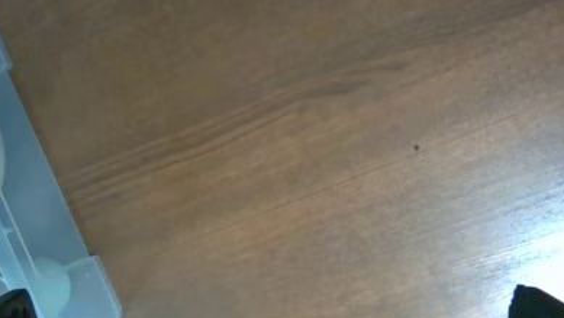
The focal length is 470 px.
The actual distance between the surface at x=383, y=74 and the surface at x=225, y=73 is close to 0.143 m.
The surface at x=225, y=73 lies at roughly 0.432 m from the camera.
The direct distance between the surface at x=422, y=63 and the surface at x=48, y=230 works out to 0.362 m.
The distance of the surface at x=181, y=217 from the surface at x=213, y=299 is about 0.085 m.
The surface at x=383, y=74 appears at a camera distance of 0.419 m.
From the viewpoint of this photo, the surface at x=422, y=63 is 0.414 m away.
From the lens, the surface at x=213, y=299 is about 0.451 m away.
